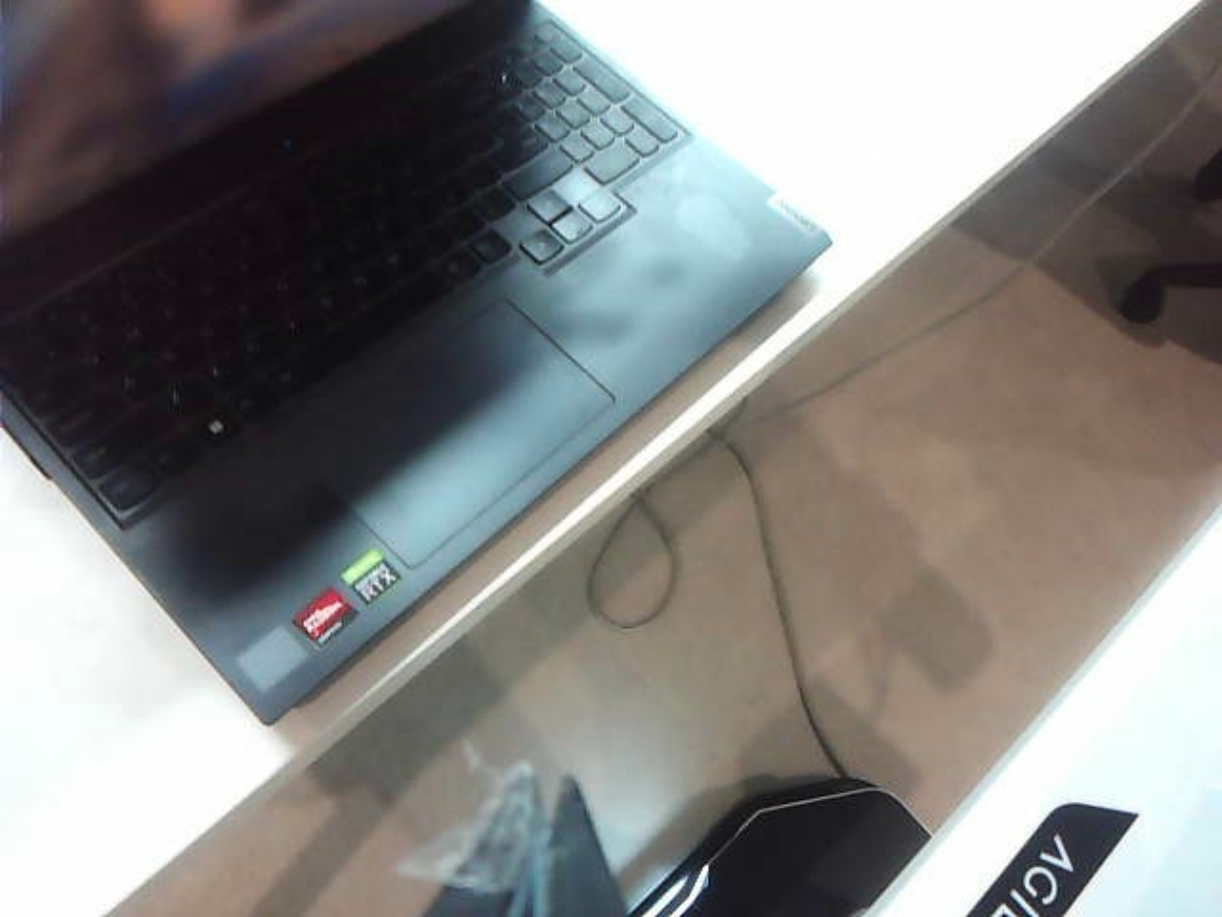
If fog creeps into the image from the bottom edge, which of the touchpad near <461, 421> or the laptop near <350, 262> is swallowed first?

The touchpad.

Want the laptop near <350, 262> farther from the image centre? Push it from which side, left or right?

Right.

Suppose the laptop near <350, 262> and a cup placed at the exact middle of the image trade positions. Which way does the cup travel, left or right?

Left.

